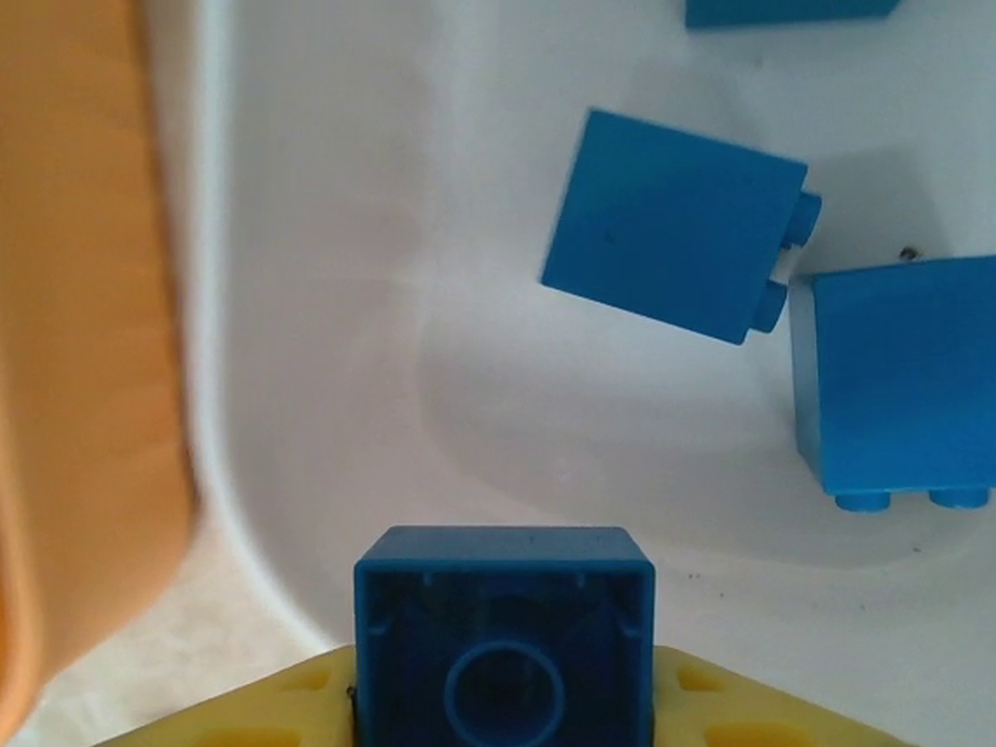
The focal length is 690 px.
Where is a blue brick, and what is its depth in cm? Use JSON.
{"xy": [909, 353], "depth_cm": 11.3}
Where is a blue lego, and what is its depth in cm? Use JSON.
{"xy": [506, 636], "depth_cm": 7.1}
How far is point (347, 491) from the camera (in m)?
0.142
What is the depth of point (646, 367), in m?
0.156
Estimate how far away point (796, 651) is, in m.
0.162
